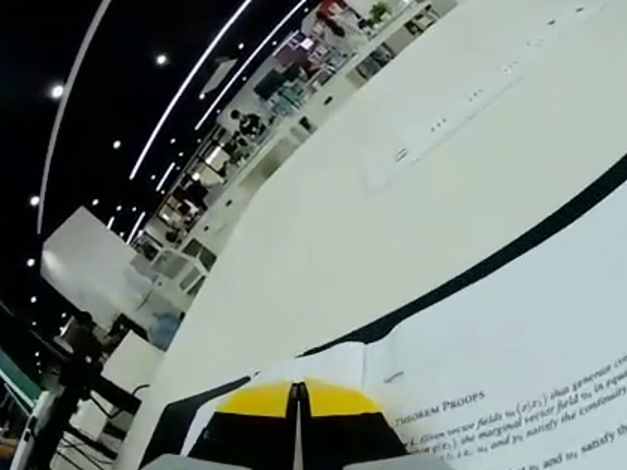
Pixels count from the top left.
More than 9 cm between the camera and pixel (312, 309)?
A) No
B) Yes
B
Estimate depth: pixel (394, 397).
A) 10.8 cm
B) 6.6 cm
A
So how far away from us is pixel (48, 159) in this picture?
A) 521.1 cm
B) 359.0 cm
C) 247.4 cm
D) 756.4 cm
C
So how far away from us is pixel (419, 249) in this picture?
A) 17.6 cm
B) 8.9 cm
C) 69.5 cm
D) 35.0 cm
A
